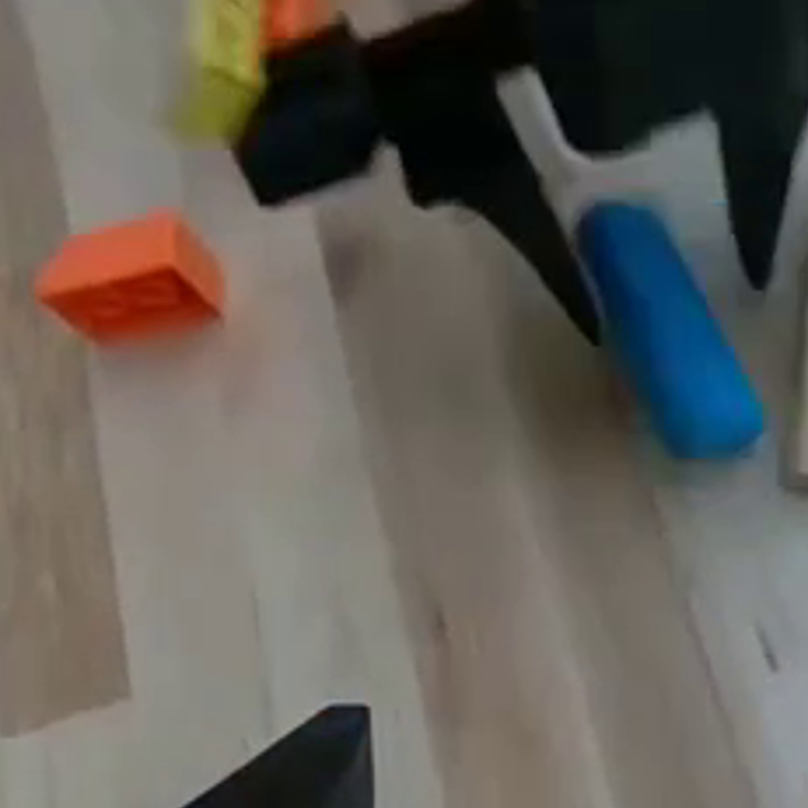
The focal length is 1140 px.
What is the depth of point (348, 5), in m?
0.395
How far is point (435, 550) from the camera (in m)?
0.330
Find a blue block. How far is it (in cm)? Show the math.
Position in the image: (666, 334)
Endpoints: (595, 209), (731, 457)
Size in pixels = √((731 - 595)² + (457 - 209)²) = 283 px
Physical size ≈ 8.1 cm
Depth = focal length · physical size / size in pixels = 1140 · 8.1 / 283 = 32.6 cm
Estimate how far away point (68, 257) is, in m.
0.358
